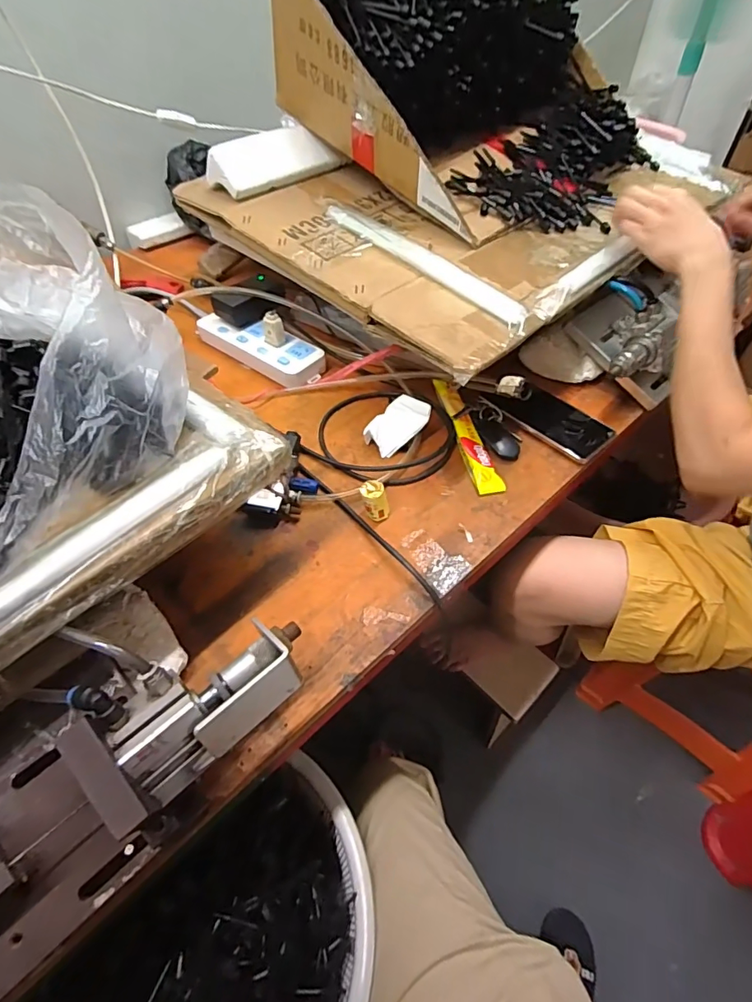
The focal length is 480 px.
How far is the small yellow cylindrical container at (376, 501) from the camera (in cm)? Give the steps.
Endpoints: (369, 480), (382, 522)
Actual size ~ 4.6 cm
Size in pixels = sqrt((382 - 369)**2 + (522 - 480)**2) = 44 px
Distance from the camera = focal length * actual size / size in pixels = 480 * 4.6 / 44 = 50.2 cm
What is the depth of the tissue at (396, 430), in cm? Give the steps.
Endpoints: (378, 453), (430, 405)
Actual size ~ 8.5 cm
Size in pixels = sqrt((430 - 378)**2 + (453 - 405)**2) = 71 px
Distance from the camera = focal length * actual size / size in pixels = 480 * 8.5 / 71 = 57.5 cm
